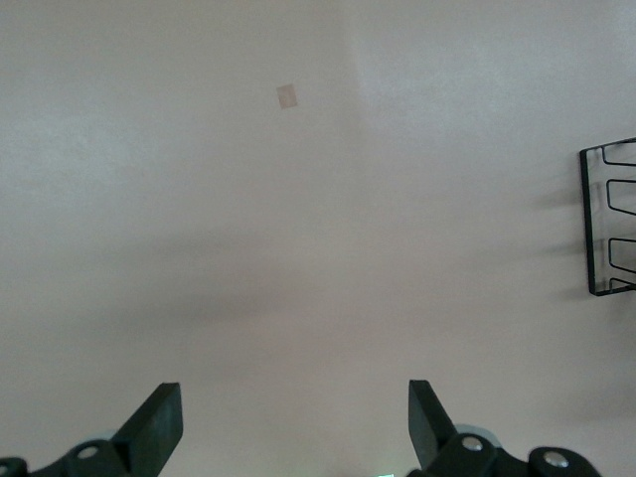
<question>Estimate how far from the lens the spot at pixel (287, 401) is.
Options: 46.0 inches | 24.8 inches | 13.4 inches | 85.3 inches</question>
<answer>24.8 inches</answer>
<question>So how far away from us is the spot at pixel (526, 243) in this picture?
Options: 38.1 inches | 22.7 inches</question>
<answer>22.7 inches</answer>
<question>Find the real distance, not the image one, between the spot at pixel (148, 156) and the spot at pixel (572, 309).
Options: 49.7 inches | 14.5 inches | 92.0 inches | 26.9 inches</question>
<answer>26.9 inches</answer>
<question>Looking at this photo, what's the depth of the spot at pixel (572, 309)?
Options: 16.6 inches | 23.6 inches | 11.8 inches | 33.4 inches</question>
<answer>23.6 inches</answer>
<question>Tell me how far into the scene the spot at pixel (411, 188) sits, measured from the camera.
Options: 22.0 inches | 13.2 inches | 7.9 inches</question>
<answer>22.0 inches</answer>
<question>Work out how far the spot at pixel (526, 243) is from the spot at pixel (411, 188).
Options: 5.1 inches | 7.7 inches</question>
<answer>7.7 inches</answer>
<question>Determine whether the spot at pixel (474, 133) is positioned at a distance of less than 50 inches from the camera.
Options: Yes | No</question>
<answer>Yes</answer>
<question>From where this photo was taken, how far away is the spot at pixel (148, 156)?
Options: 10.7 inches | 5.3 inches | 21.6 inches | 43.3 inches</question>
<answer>21.6 inches</answer>
